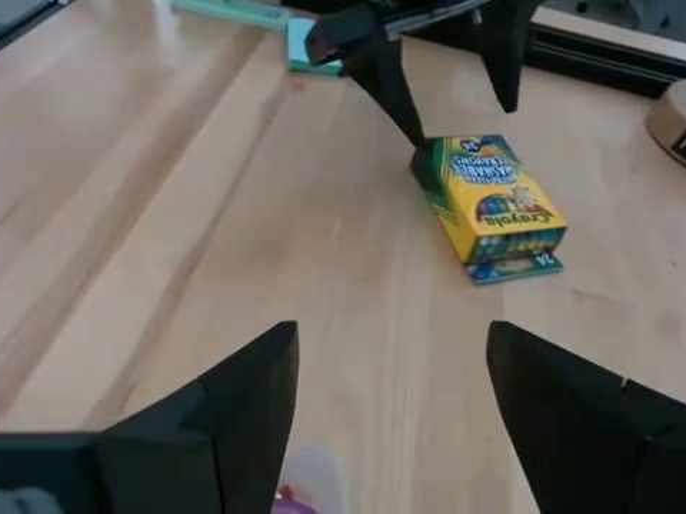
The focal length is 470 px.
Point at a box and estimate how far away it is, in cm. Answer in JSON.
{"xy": [503, 222], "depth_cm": 29.2}
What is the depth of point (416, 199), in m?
0.336
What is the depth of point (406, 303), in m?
0.275
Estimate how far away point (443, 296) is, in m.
0.283
